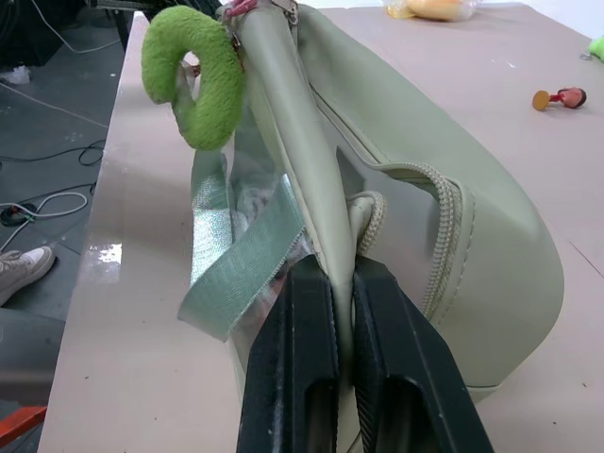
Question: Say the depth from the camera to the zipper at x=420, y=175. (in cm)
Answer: In this image, the depth of the zipper at x=420, y=175 is roughly 9.6 centimeters.

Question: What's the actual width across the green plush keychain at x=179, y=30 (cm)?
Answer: The span of the green plush keychain at x=179, y=30 from edge to edge is 5.0 centimeters.

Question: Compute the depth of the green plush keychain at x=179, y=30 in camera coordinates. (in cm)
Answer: The green plush keychain at x=179, y=30 appears at a camera distance of 14.0 centimeters.

